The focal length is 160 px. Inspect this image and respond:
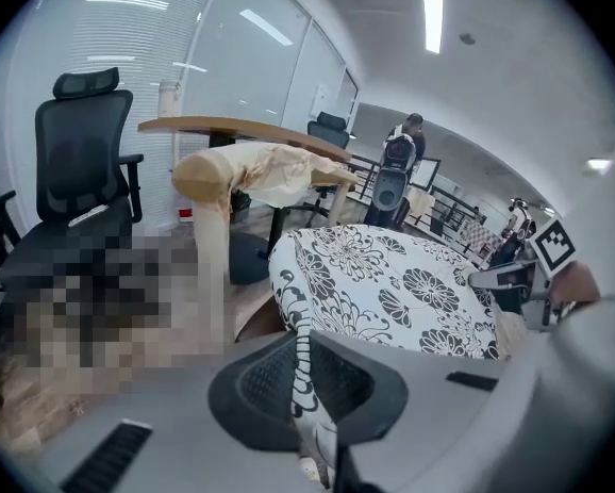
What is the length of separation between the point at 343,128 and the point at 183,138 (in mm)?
1636

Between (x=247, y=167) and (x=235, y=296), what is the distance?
792 millimetres

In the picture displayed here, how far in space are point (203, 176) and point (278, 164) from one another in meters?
0.146

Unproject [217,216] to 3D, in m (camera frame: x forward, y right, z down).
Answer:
(0.099, -0.062, -0.021)

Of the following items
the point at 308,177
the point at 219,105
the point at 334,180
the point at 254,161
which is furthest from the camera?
the point at 219,105

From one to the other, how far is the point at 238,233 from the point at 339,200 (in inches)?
41.70

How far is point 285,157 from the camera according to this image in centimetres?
20.5

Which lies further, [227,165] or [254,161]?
[254,161]

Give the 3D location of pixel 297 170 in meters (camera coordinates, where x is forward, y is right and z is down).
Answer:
(0.234, -0.015, -0.117)

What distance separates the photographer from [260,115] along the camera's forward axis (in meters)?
1.217

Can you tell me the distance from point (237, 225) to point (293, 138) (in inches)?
46.15

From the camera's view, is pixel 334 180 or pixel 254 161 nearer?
pixel 254 161

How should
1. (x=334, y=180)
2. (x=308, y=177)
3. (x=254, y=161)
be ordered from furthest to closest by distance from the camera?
(x=334, y=180) → (x=308, y=177) → (x=254, y=161)

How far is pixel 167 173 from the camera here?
32.47 inches

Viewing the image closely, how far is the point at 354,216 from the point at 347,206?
0.526 meters

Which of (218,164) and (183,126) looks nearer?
(218,164)

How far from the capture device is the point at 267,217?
63.61 inches

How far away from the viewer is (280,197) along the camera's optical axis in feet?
0.719

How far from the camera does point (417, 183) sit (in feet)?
6.333

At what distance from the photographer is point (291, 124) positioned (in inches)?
62.73

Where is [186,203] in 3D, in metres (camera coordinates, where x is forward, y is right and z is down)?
(0.874, -0.791, -0.284)

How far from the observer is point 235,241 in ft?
3.680

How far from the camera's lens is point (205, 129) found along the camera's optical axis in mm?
311
